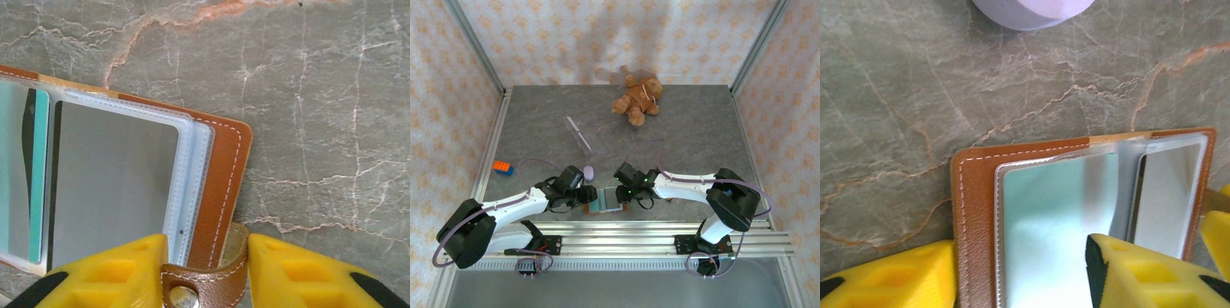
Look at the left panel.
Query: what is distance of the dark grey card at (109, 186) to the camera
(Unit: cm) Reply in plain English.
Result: Seen from the camera, the dark grey card at (109, 186) lies at a depth of 10.2 cm.
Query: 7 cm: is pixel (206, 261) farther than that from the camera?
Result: yes
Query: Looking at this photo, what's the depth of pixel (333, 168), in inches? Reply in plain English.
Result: The depth of pixel (333, 168) is 3.6 in.
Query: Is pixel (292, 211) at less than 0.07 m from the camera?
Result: no
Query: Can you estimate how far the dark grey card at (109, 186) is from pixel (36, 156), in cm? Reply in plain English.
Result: Measured in 3D, the distance from pixel (36, 156) to the dark grey card at (109, 186) is 3.6 cm.
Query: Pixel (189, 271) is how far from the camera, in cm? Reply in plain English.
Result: Pixel (189, 271) is at a depth of 8.2 cm.
